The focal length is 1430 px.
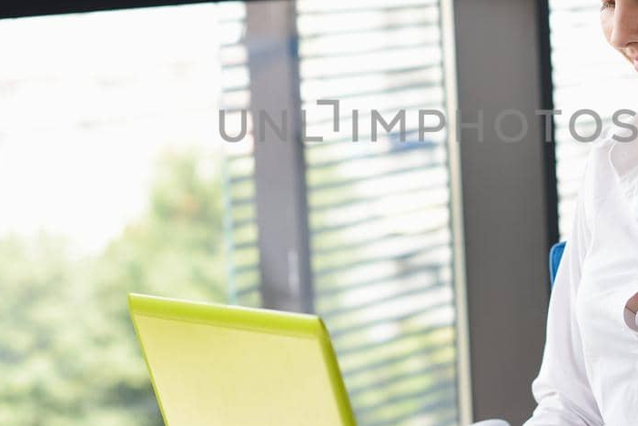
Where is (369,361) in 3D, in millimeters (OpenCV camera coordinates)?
(103, 297, 2894)

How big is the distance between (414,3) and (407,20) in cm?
4

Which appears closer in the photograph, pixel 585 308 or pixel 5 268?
pixel 585 308

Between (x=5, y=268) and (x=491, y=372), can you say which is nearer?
(x=5, y=268)

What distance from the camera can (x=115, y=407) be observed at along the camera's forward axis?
2.70 metres

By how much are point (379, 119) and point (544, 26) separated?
0.38m

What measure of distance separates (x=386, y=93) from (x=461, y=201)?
283 millimetres

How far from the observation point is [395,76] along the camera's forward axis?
2856mm

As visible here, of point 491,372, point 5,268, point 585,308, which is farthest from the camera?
point 491,372

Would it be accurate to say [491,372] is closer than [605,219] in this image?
No

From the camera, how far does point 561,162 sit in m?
3.05

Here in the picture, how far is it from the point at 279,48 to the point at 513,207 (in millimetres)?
565

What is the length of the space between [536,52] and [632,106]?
1.92 feet

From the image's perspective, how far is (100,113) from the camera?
2.54 meters

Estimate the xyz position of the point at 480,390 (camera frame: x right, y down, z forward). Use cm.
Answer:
(33, 37, 299)

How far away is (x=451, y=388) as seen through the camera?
120 inches

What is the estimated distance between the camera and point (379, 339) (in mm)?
2912

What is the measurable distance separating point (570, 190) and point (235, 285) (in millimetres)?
815

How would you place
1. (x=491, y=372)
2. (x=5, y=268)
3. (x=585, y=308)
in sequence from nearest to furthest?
(x=585, y=308) < (x=5, y=268) < (x=491, y=372)

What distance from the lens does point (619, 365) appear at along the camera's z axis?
1.89 m

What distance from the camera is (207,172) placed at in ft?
8.78

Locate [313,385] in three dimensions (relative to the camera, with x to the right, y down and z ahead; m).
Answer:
(0.00, 0.17, 1.44)

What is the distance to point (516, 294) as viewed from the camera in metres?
2.88
